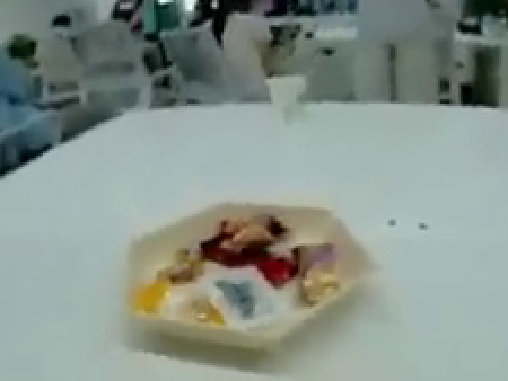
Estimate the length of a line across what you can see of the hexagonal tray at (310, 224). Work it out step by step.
Real span ≈ 19.9 cm
Edge pixels: (129, 269), (359, 283)
Apparent span = √((359 - 129)² + (283 - 269)²) = 230 px
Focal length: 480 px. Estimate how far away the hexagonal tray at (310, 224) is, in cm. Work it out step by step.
Depth = focal length × real span / apparent span = 480 × 19.9 / 230 = 41.5 cm
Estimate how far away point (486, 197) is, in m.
0.519
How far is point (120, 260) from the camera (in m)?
0.485
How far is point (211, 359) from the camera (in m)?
0.336
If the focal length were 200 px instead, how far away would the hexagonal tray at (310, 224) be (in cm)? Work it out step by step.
Depth = focal length × real span / apparent span = 200 × 19.9 / 230 = 17.3 cm
